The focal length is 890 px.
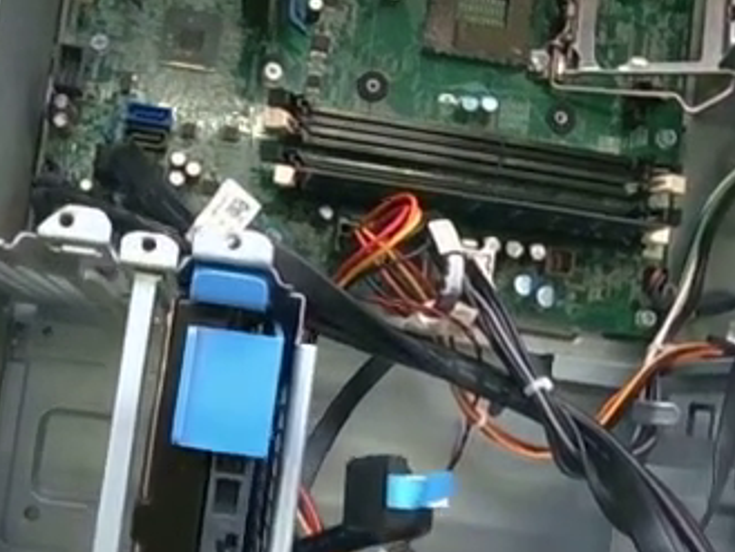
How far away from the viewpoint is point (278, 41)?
1.140ft

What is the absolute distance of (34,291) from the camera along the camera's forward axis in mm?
284

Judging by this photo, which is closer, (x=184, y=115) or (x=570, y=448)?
(x=570, y=448)

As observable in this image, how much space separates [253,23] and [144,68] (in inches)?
1.85

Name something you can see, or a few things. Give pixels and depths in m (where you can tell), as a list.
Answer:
- disk (222, 398): 0.188 m
- blue-tabbed wire (389, 490)

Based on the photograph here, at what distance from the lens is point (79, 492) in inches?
12.78

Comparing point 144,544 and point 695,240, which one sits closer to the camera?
point 144,544

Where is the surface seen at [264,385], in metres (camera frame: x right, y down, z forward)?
(-0.022, 0.024, 0.190)

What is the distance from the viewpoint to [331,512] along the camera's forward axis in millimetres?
344

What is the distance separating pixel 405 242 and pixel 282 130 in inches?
2.89

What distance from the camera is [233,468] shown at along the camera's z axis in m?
0.191

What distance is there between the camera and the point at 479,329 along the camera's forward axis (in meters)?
0.298

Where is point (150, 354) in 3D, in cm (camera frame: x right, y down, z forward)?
(-4.8, 1.7, 19.2)

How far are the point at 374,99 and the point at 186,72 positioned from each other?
72mm

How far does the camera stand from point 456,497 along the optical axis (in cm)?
35.3

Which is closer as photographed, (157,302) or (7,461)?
(157,302)

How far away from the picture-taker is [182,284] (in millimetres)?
195
